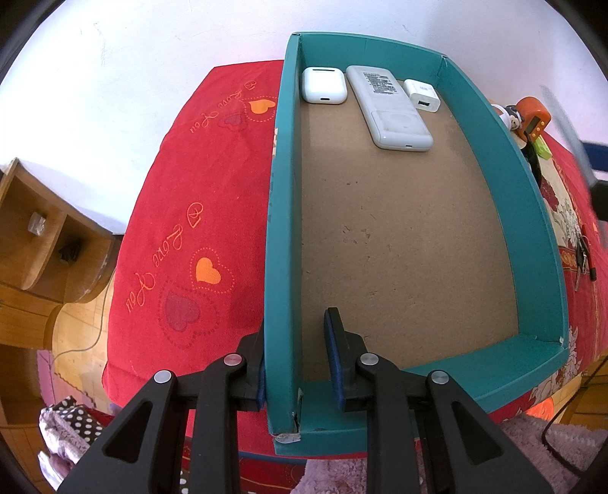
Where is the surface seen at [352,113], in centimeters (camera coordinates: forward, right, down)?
(18.0, 4.3, -12.5)

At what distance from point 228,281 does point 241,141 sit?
0.113 metres

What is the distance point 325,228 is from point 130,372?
0.558 ft

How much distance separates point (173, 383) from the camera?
0.203 ft

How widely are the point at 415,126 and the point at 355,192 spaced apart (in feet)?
0.278

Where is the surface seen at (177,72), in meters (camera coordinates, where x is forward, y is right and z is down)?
(0.224, -0.183, -0.262)

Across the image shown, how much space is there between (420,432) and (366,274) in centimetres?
9.4

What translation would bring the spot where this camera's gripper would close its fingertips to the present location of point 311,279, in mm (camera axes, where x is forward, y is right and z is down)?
(4, 4, -19)

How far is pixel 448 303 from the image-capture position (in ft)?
0.417

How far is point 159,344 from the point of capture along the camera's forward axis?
0.397 ft

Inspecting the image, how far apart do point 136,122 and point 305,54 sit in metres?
0.335

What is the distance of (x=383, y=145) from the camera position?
0.159 m

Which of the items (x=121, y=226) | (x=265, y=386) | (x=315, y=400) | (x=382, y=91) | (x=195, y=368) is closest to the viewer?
(x=265, y=386)

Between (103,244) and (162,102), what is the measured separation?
970 millimetres

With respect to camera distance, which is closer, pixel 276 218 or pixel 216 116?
pixel 276 218

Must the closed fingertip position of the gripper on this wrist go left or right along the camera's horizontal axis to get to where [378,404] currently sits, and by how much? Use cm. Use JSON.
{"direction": "right", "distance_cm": 2.3}

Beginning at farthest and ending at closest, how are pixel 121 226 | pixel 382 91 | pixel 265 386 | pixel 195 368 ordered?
1. pixel 121 226
2. pixel 382 91
3. pixel 195 368
4. pixel 265 386

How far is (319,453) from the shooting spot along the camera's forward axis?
7.0 centimetres

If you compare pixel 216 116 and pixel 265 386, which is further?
pixel 216 116

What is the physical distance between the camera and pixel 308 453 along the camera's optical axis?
70 mm

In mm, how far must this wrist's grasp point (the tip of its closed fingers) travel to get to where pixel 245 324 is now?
34

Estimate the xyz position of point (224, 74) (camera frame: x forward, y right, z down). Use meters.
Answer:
(0.215, -0.099, -0.223)

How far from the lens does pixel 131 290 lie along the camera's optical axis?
0.434 ft

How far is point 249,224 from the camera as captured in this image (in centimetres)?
14.5

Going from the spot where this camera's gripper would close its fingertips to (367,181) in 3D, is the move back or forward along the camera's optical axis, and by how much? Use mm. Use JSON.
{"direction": "forward", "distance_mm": 25}

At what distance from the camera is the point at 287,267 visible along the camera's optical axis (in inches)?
3.37

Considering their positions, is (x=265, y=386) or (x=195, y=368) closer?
(x=265, y=386)
